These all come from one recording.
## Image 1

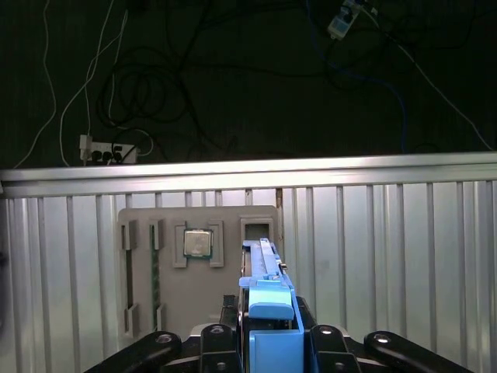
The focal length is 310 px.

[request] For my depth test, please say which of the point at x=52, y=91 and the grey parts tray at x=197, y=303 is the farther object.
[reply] the point at x=52, y=91
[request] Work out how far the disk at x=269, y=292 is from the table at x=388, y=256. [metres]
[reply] around 0.330 m
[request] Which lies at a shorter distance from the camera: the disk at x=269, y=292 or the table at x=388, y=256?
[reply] the disk
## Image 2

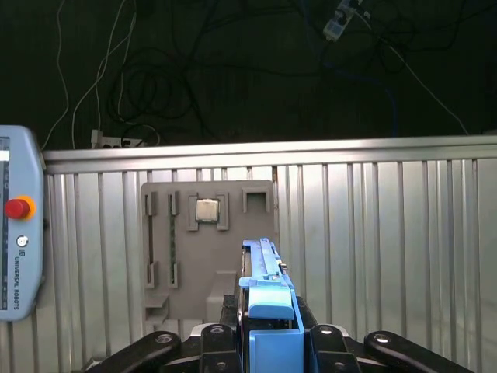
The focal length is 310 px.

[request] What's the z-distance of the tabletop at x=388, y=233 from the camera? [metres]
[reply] around 0.490 m
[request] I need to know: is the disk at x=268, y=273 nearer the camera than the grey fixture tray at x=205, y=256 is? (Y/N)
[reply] Y
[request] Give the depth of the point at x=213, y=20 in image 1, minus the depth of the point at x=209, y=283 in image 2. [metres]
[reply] 0.755 m
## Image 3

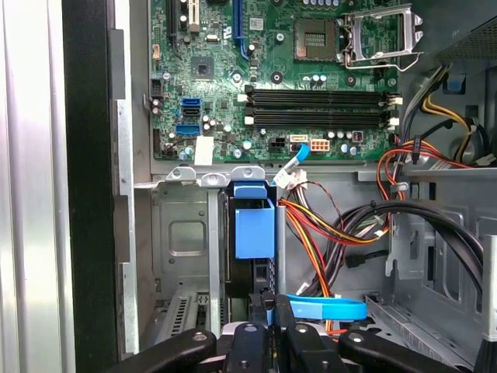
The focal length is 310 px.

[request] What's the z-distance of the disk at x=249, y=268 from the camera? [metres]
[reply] around 0.165 m
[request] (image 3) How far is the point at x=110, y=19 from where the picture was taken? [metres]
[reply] around 0.136 m
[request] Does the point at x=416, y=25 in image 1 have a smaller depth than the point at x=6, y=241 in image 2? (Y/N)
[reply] N
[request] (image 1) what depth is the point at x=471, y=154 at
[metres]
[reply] around 0.399 m
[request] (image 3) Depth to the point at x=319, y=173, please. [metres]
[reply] around 0.316 m
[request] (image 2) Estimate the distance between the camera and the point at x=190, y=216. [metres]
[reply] around 0.474 m
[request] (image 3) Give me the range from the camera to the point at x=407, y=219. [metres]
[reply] around 0.273 m
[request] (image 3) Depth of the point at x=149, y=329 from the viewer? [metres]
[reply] around 0.244 m
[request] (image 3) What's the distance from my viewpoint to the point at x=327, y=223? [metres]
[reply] around 0.248 m
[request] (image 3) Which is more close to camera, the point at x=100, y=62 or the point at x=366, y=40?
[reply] the point at x=100, y=62
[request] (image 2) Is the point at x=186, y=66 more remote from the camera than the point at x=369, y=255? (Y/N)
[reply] Y
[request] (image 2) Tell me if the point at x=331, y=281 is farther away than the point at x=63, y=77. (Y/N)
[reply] N
